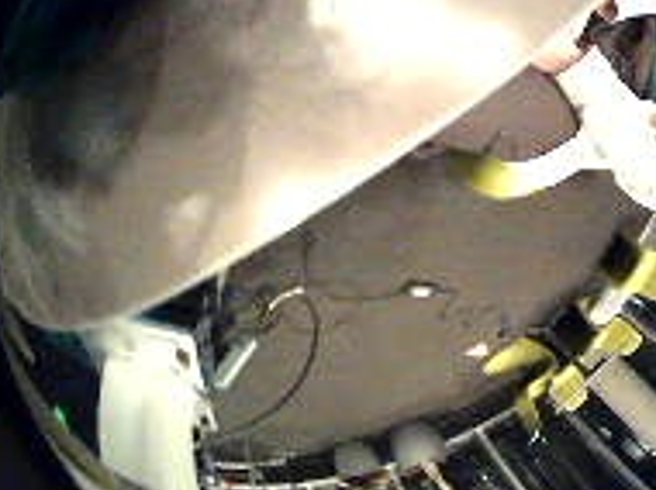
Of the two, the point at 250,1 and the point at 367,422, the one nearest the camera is the point at 250,1.
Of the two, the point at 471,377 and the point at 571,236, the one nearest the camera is the point at 571,236.
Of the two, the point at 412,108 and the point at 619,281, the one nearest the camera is the point at 412,108.
